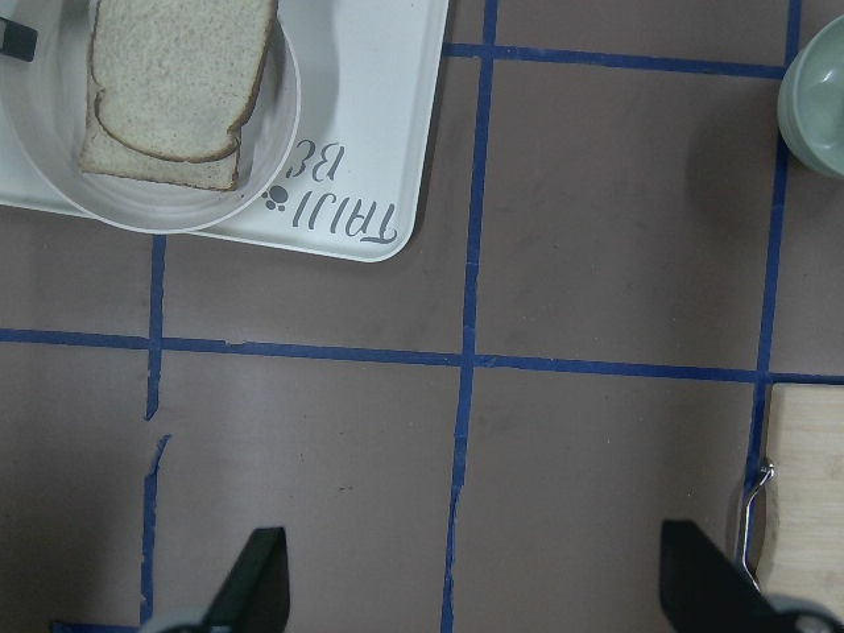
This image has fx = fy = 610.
The gripper must shift which way to line up with the bread at 177,65, left or right? Tell me briefly.
Answer:
Left for the bread at 177,65.
I need the approach-axis distance from the fingertips to the bread at 177,65. Tell me briefly.
Answer:
Approximately 28.0cm.
Tell me the up/down offset of the bread at 177,65 relative to the end effector's line of sight in the wrist image. Tell me briefly.
Answer:
Approximately 19.9cm up.
